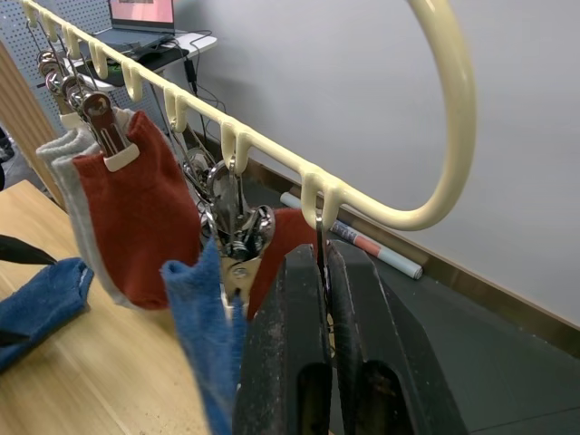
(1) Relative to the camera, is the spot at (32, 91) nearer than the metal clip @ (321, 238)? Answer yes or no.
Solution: No.
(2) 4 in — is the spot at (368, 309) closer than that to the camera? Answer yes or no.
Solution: Yes.
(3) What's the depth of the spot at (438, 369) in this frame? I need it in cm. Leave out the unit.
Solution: 6
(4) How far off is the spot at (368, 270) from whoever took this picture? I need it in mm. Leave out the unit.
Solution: 80
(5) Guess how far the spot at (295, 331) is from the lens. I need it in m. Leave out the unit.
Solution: 0.06
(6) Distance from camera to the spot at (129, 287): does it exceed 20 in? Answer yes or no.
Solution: No.
